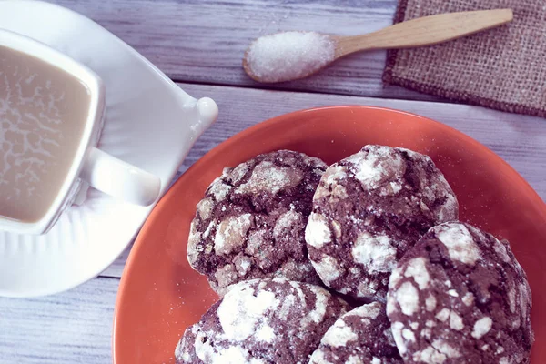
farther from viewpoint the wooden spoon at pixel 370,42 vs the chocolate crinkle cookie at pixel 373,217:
the wooden spoon
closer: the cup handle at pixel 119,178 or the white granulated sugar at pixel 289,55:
the cup handle
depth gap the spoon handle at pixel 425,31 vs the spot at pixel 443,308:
9 centimeters
